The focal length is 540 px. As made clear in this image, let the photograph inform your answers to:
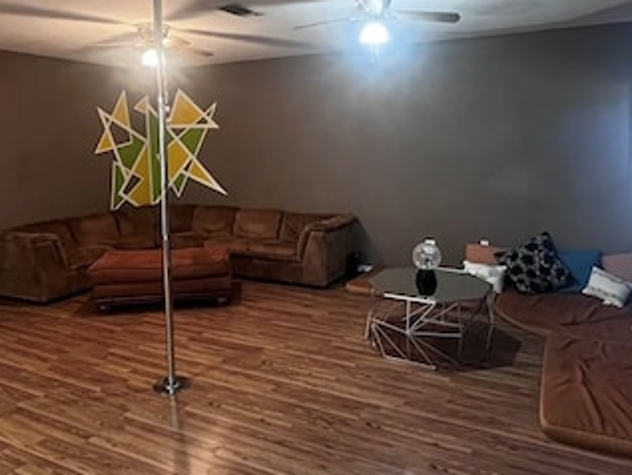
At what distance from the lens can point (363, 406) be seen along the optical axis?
3.06m

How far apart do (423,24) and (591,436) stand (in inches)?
125

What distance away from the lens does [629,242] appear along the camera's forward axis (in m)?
4.76

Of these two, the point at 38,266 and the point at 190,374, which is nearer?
the point at 190,374

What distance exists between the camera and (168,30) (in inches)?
166

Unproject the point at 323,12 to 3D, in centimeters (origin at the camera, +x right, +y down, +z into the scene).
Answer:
(5, -158, 370)

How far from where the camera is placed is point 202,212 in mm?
6319

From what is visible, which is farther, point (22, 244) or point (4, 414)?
point (22, 244)

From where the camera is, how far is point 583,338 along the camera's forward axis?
3653 mm

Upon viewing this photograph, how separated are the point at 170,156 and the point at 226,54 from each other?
1222 mm

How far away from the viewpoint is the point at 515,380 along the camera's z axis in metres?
3.34

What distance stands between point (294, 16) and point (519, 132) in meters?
2.42

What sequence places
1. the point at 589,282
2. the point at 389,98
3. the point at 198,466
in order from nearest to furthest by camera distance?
the point at 198,466 → the point at 589,282 → the point at 389,98

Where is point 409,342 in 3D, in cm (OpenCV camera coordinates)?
(66, 72, 392)

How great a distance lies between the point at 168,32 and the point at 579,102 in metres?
3.54

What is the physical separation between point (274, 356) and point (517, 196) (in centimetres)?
280

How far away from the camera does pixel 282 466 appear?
8.30 feet

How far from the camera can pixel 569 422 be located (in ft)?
8.89

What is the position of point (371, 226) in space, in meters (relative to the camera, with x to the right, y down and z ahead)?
(0.59, -0.14, 5.86)

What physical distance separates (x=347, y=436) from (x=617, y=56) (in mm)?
3874

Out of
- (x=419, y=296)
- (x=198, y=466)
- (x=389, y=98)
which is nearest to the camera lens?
(x=198, y=466)

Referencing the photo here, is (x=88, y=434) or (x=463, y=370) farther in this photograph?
(x=463, y=370)

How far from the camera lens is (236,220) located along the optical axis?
6131 mm
